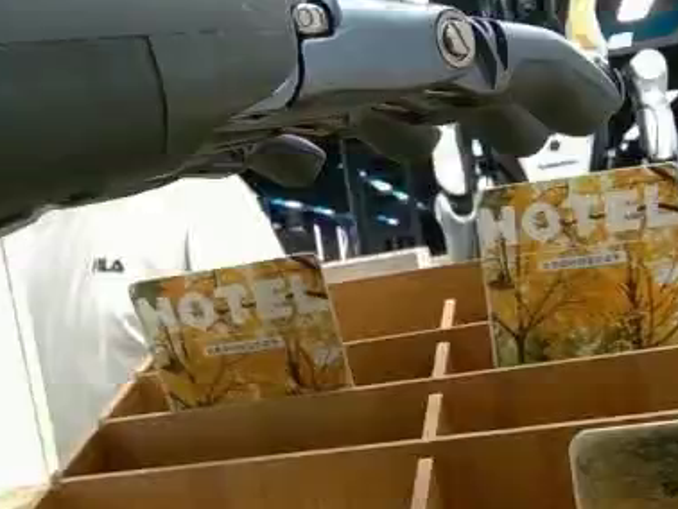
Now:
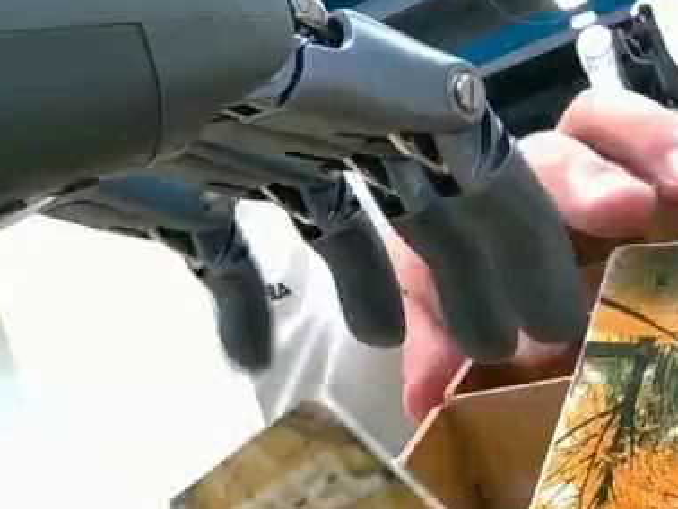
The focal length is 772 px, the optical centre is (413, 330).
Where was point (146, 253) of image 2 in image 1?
out of view
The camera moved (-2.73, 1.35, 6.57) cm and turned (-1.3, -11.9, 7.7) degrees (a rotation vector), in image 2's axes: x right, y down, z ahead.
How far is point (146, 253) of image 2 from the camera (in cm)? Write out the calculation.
In image 1: out of view, so can't triangulate
Estimated depth ≈ 58.5 cm
